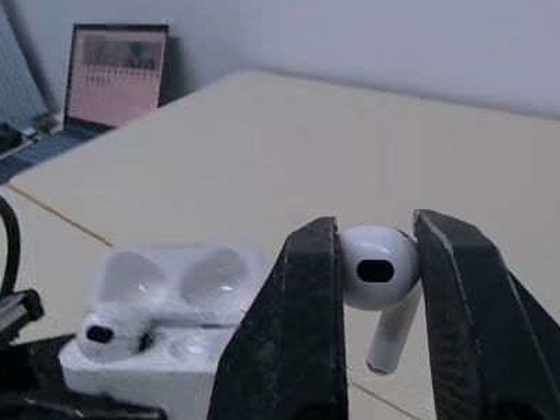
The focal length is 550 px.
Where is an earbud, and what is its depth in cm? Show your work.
Position in the image: (112, 333)
Edges: (79, 332), (148, 332)
Apparent size = 148 - 79 = 69 px
True size ~ 1.7 cm
Depth = focal length * true size / apparent size = 550 * 1.7 / 69 = 13.6 cm
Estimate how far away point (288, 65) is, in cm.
85.2
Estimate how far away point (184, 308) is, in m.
0.139
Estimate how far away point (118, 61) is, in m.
1.006
